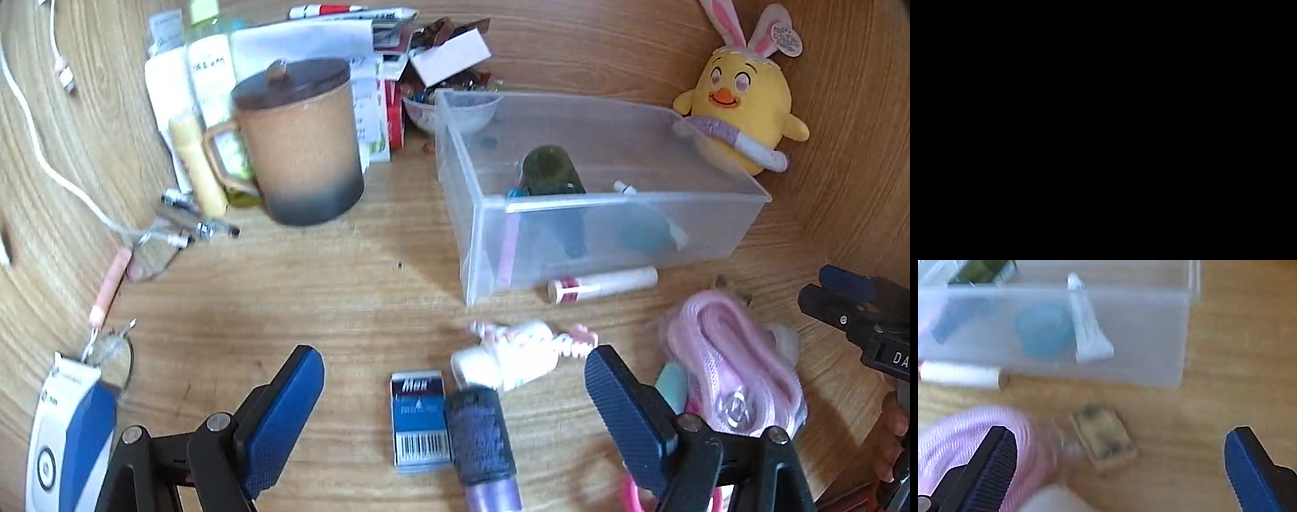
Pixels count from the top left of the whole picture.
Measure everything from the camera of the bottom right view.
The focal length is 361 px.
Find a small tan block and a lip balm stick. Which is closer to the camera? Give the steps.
Small tan block: at (1104, 437), depth ≈ 18.3 cm
Lip balm stick: at (956, 374), depth ≈ 22.5 cm
Comparison: 18.3 < 22.5
Answer: small tan block
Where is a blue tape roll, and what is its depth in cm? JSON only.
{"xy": [1043, 329], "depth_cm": 19.6}
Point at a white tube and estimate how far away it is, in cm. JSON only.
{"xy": [1087, 327], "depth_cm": 18.8}
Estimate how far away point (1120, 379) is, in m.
0.22
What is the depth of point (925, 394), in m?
0.23
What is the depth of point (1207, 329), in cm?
24.6
